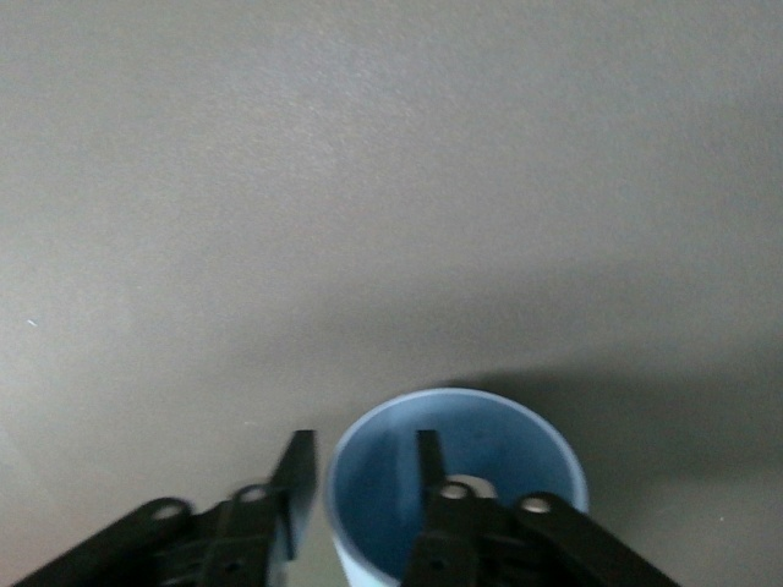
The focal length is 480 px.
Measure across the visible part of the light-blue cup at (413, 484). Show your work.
Real size ≈ 7.5 cm
Opposite edges: (330, 518), (554, 429)
Size in the image = √((554 − 330)² + (518 − 429)²) = 241 px
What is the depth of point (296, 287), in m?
0.21
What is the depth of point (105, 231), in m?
0.25
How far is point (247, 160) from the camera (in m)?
0.19
